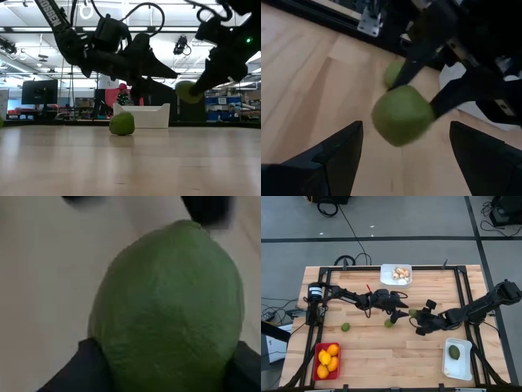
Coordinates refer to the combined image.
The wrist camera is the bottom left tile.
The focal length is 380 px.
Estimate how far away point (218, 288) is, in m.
0.092
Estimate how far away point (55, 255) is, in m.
0.216
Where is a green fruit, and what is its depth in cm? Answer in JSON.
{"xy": [167, 327], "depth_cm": 8.7}
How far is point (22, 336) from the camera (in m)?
0.188
